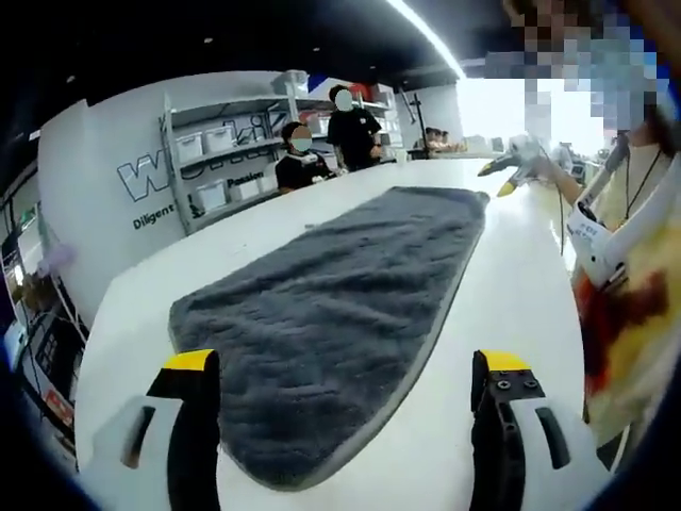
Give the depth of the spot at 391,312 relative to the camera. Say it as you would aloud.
Twenty centimetres
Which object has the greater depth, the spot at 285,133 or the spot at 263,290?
The spot at 285,133
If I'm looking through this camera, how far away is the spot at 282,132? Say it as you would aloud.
One hundred seventy-five centimetres
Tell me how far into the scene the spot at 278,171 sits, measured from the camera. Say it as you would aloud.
One hundred seventy-seven centimetres
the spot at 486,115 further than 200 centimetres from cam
Yes
